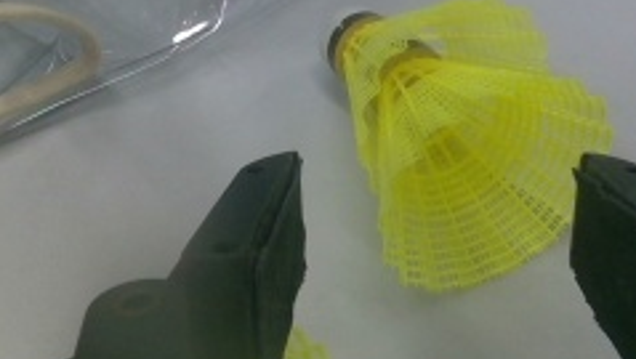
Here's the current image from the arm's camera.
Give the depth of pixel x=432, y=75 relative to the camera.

roughly 15.0 centimeters

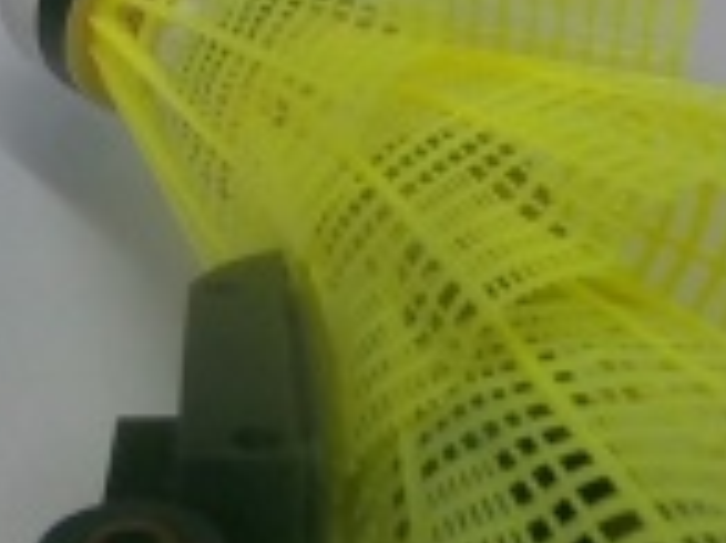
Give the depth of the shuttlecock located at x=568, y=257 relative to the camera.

roughly 9.9 centimeters

